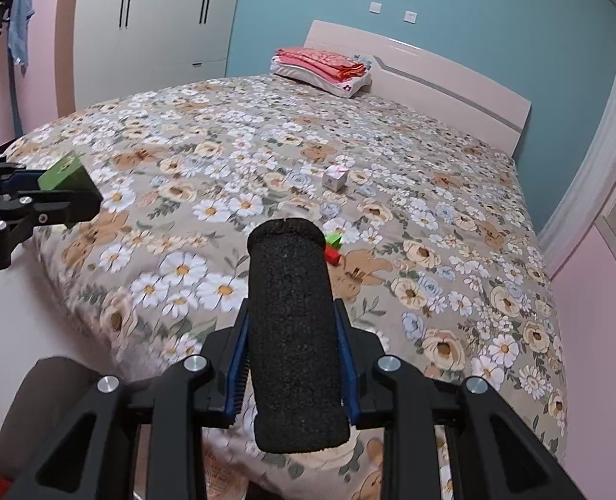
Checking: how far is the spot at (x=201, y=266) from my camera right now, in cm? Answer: 44.7 cm
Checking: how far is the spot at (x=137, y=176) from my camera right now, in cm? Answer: 59.3 cm
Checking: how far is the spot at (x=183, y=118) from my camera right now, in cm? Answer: 93.2 cm
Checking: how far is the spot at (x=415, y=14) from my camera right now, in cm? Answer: 152.2 cm
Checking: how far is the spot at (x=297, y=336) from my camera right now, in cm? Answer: 9.1 cm
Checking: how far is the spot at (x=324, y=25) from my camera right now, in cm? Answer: 185.5 cm
